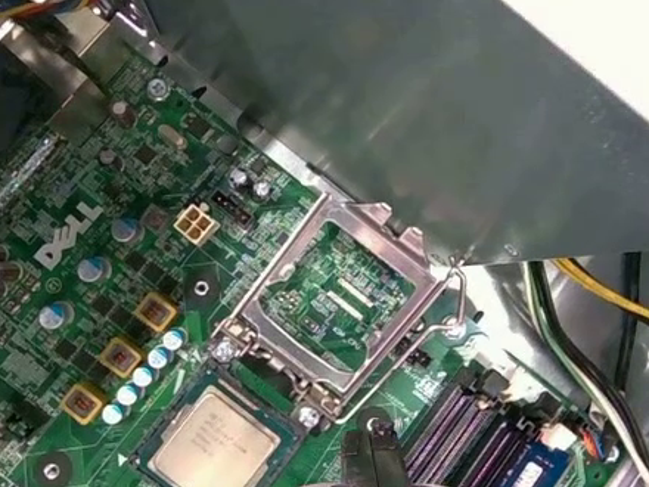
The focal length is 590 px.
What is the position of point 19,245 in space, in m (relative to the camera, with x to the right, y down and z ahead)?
(-0.101, 0.001, 0.195)

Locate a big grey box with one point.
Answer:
[528,58]

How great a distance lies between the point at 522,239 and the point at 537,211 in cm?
2.0

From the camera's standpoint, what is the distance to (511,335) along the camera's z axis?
217 mm

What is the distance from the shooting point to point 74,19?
173 millimetres

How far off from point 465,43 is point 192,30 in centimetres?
11.1

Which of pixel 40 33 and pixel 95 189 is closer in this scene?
pixel 40 33

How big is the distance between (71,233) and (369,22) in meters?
0.142

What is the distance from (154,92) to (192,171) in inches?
1.21

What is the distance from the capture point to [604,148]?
0.078m

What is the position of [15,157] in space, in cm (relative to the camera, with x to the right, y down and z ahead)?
(-10.4, -2.9, 19.7)

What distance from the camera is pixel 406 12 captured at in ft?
0.272

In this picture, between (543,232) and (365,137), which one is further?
(365,137)

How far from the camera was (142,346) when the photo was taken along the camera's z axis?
19.6 centimetres

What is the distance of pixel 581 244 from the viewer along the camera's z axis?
11.0cm

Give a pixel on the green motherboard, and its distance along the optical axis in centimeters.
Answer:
[43, 309], 18.6 centimeters

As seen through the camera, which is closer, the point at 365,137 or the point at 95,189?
the point at 365,137

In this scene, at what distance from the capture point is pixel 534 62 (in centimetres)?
7.3

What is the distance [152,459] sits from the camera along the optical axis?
18.9 centimetres

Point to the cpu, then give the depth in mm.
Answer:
[214, 444], 190 mm
